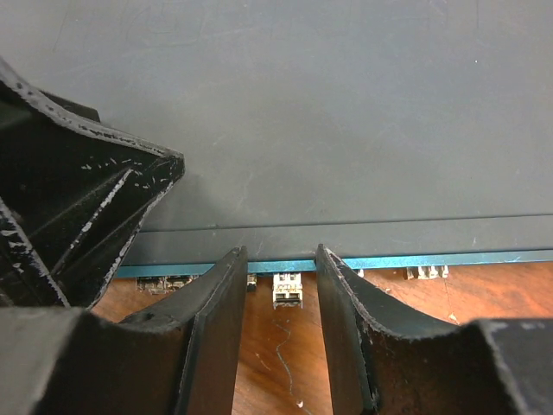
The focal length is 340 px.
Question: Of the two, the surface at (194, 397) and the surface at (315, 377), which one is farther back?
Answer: When the surface at (194, 397) and the surface at (315, 377) are compared by camera distance, the farther is the surface at (315, 377).

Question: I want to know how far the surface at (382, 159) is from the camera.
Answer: The estimated depth of the surface at (382, 159) from the camera is 165mm.

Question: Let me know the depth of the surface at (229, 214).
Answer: The range from the camera to the surface at (229, 214) is 159mm.

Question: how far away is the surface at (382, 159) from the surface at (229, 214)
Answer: The distance separating the surface at (229, 214) and the surface at (382, 159) is roughly 78mm.

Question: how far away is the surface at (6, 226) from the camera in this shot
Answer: The estimated depth of the surface at (6, 226) from the camera is 71mm.

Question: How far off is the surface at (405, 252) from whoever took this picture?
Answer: The distance between the lens and the surface at (405, 252) is 152mm.

